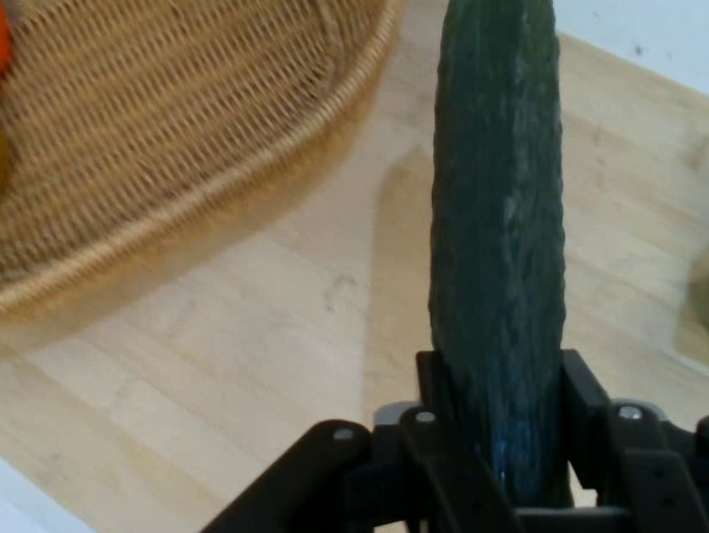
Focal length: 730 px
[request] Camera-to-pixel (203, 93) range? Reply in plain English.
[reply] It's roughly 16.5 inches from the lens.
[request] i need the depth for pixel (202, 95)
Reply in plain English.
[reply] 16.5 inches from the camera.
[request] Depth comparison between the board near (254, 339) and the cucumber near (497, 217): which is farther? Reply in plain English.
[reply] I'd go with the board.
[request] So how far away from us is pixel (163, 61) in this picture? Reply in plain English.
[reply] It's roughly 17.0 inches from the lens.
[request] Pixel (184, 69) — depth? Reply in plain English.
[reply] I'd estimate 16.8 inches.
[request] What's the camera depth reading for pixel (97, 274)? Reply in plain English.
[reply] Roughly 12.7 inches.
